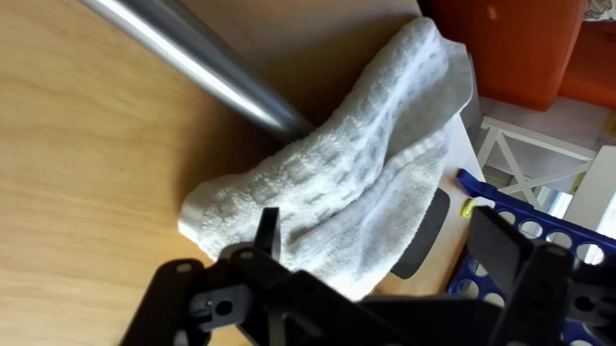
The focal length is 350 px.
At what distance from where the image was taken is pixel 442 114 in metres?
0.317

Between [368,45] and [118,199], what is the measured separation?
18.0 centimetres

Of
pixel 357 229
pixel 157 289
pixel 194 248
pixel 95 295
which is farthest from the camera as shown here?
pixel 357 229

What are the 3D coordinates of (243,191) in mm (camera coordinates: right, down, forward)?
(-32, 7, 168)

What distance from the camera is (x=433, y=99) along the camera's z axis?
0.334 metres

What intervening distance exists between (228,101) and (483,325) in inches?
4.95

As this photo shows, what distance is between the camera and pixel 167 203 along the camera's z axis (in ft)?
0.578

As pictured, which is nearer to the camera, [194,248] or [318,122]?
[194,248]

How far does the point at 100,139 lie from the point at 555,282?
164 mm

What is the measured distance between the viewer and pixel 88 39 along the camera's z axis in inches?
5.07

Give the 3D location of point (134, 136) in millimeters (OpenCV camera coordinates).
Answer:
(-76, -17, 153)

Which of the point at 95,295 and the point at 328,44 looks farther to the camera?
the point at 328,44

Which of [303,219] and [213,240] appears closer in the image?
[213,240]

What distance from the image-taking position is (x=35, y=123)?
0.126 m

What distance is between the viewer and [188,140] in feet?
0.565

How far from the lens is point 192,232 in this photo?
17.3cm

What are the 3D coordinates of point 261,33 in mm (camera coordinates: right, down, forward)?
(-25, -72, 179)

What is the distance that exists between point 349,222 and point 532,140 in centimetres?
135.3

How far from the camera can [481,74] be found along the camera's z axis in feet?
4.744

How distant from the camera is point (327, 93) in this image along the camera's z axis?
0.752 feet

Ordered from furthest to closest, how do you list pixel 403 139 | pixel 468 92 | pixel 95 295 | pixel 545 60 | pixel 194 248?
pixel 545 60 > pixel 468 92 > pixel 403 139 > pixel 194 248 > pixel 95 295

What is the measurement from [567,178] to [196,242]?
151.9 cm

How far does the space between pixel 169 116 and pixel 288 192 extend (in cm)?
6.6
